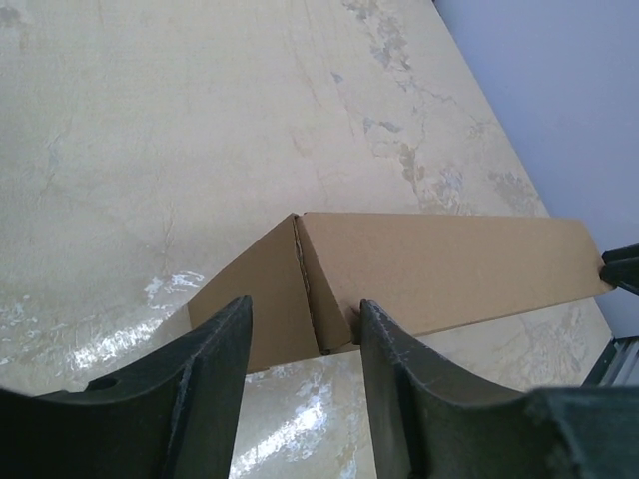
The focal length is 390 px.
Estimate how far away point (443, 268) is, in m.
0.19
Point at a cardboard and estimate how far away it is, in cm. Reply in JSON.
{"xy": [442, 271], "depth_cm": 19.3}
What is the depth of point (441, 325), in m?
0.17
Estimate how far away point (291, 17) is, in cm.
48.6
